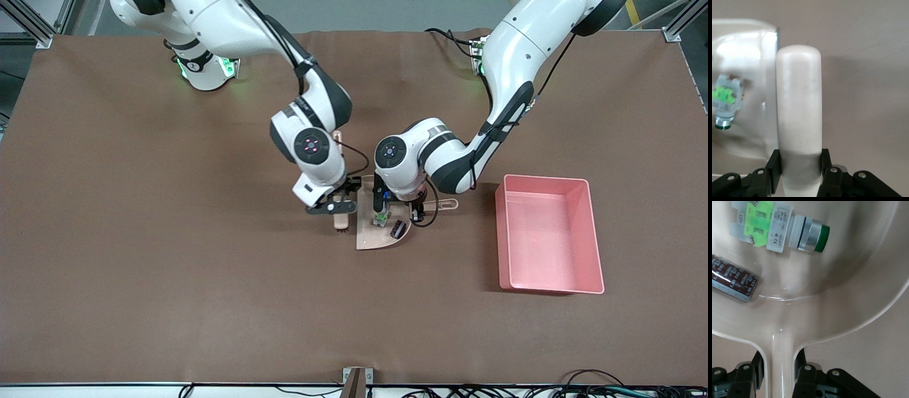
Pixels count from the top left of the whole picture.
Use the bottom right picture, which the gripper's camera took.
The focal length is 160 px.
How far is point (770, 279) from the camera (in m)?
0.18
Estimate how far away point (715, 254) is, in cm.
16.9
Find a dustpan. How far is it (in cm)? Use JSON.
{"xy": [834, 303], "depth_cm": 16.6}
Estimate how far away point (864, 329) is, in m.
0.20
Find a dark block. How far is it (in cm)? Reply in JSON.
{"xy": [728, 278], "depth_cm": 16.4}
